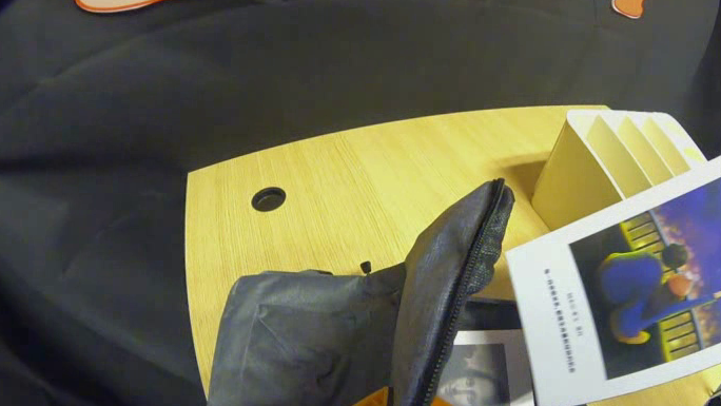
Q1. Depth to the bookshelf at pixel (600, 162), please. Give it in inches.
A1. 14.0 inches

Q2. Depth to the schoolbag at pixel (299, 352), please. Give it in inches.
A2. 13.1 inches

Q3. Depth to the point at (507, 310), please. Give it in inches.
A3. 14.0 inches

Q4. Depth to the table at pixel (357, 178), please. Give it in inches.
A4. 22.7 inches

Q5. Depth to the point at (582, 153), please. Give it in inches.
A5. 15.2 inches

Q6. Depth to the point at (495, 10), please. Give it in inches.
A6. 19.6 inches

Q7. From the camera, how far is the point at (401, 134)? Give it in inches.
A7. 26.6 inches

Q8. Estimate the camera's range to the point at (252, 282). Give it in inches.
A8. 15.5 inches

